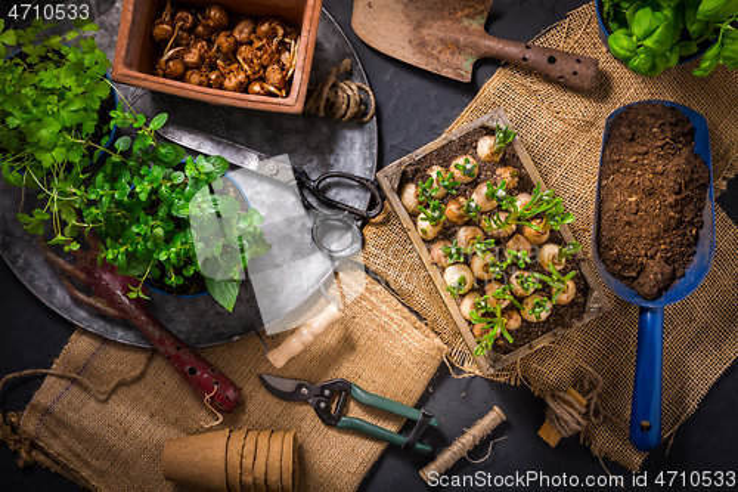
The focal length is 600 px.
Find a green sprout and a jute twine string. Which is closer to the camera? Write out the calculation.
Green sprout: pixel (489, 327), depth ≈ 61.6 cm
Jute twine string: pixel (464, 443), depth ≈ 68.8 cm
Compare the depths: 61.6 < 68.8
Closer to the camera: green sprout
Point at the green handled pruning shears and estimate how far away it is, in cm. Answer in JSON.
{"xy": [352, 423], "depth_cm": 65.7}
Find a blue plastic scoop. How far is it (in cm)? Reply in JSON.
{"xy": [654, 311], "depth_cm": 63.1}
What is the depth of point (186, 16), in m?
0.615
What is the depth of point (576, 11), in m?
0.678
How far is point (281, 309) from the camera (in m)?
0.656
